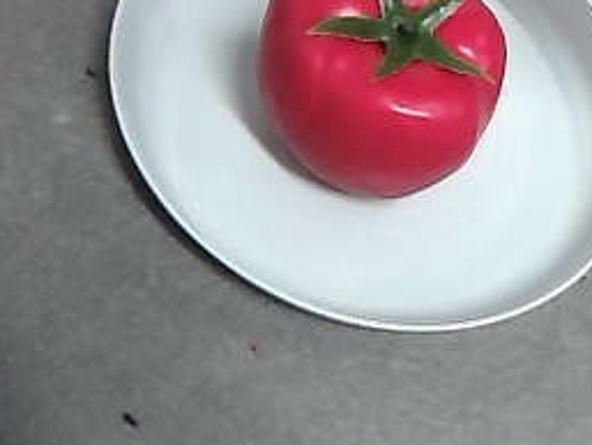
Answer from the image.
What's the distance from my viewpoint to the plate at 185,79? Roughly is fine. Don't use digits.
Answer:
Thirty-eight centimetres.
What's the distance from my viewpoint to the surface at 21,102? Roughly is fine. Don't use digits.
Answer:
Thirty-seven centimetres.
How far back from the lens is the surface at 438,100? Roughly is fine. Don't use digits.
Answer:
Thirty-three centimetres.
